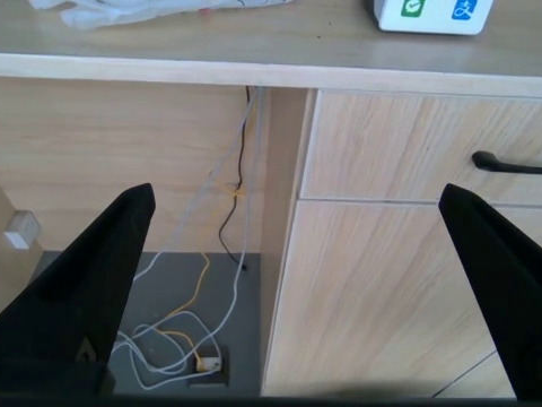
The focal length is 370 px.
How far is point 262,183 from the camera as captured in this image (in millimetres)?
1025

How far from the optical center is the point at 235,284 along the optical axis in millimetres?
1185

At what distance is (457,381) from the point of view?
0.864 metres

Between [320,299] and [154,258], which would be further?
[154,258]

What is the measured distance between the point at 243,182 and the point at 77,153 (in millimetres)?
428

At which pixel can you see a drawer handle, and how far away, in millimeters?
[536, 170], 352 millimeters

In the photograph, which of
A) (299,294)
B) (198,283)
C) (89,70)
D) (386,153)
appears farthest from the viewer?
(198,283)

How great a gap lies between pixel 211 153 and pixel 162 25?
2.122ft

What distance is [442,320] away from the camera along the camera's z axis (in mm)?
628

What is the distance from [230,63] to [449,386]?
93.6 cm

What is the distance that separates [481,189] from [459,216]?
32.1cm

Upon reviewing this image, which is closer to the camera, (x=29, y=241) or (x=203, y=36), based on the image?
(x=203, y=36)

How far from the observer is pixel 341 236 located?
1.495 feet

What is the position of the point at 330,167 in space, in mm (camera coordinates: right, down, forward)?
(57, -34, 362)

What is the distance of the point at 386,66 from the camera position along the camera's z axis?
28.6cm

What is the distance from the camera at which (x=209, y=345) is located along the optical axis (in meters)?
1.072

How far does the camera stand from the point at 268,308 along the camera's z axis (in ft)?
2.304

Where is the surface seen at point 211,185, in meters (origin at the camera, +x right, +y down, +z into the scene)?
(-0.165, -0.046, 1.034)
